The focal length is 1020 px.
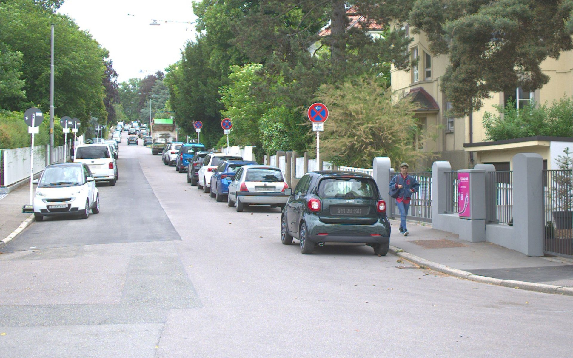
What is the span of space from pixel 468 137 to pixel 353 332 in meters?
31.0

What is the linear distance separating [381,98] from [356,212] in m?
17.3

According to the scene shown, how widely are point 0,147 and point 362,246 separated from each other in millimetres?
24647

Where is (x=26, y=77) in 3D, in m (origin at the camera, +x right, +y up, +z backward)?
(-14.15, 5.33, -56.05)

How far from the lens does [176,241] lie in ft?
69.0

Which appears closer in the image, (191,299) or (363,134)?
(191,299)

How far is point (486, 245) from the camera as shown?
2002cm

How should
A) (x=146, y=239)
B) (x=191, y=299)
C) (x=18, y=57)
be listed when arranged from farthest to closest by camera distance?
(x=18, y=57), (x=146, y=239), (x=191, y=299)

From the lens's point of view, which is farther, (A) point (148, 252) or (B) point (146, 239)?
(B) point (146, 239)

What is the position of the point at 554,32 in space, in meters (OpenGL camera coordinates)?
(4.45, 2.34, -16.85)

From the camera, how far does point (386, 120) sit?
109 feet

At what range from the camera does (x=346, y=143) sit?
3410 cm

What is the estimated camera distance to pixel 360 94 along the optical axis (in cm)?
3485

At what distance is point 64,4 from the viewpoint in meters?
73.0

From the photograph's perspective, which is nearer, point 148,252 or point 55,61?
point 148,252

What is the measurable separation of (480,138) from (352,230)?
21.7m

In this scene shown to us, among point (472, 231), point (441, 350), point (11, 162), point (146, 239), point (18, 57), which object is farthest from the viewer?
point (18, 57)

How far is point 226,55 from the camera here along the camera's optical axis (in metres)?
73.0

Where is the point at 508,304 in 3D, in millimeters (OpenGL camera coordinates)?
(2813, -1608, -12835)

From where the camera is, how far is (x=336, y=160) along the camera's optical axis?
35.6 m

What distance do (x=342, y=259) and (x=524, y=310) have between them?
21.8 ft

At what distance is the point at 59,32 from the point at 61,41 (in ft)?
14.2

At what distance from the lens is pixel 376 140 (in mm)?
34299
